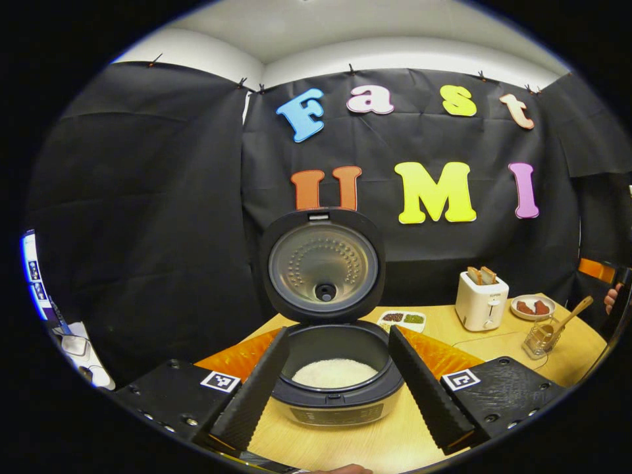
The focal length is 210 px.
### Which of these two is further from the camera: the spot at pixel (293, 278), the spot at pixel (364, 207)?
The spot at pixel (364, 207)

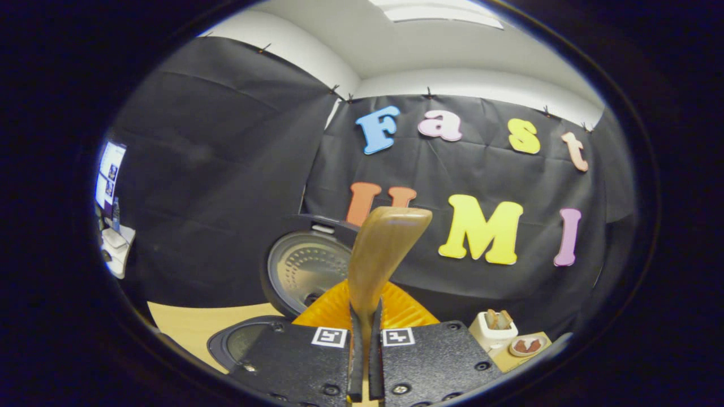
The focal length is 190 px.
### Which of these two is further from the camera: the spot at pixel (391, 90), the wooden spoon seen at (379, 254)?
The spot at pixel (391, 90)

